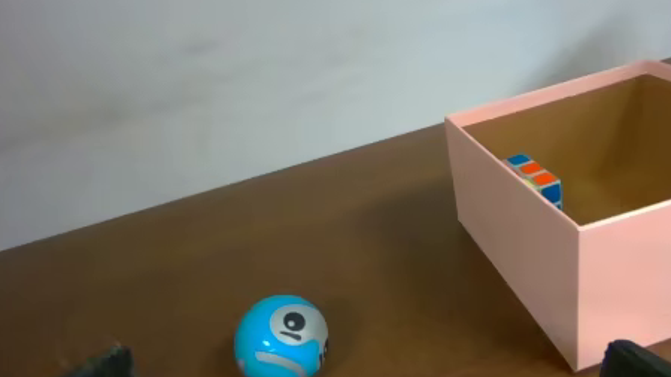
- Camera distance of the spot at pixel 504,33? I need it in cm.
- 60.0 centimetres.
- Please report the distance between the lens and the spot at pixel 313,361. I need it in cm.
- 29.4 centimetres.
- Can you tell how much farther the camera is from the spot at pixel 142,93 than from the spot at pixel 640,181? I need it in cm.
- 15.8 centimetres.
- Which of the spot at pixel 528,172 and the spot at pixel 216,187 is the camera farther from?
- The spot at pixel 216,187.
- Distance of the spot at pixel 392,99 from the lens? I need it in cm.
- 61.4 centimetres.
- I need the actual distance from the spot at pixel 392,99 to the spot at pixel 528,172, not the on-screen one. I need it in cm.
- 27.7 centimetres.
